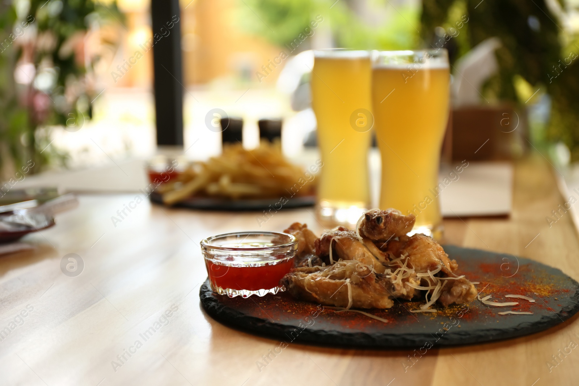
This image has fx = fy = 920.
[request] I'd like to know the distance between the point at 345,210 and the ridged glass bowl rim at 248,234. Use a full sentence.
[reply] Between the point at 345,210 and the ridged glass bowl rim at 248,234, the distance is 28.9 centimetres.
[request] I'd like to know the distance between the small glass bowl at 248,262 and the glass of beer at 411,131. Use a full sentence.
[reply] Between the small glass bowl at 248,262 and the glass of beer at 411,131, the distance is 29.9 centimetres.
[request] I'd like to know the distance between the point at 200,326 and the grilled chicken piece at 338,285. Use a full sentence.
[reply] Between the point at 200,326 and the grilled chicken piece at 338,285, the distance is 11.1 centimetres.
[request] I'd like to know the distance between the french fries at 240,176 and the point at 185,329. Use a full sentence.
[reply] Between the french fries at 240,176 and the point at 185,329, the distance is 51.5 centimetres.
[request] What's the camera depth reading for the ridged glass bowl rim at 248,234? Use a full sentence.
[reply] Along the camera's viewing axis, the ridged glass bowl rim at 248,234 is 79.5 centimetres out.
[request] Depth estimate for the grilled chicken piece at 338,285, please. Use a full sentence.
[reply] In camera coordinates, the grilled chicken piece at 338,285 has a depth of 71.0 centimetres.
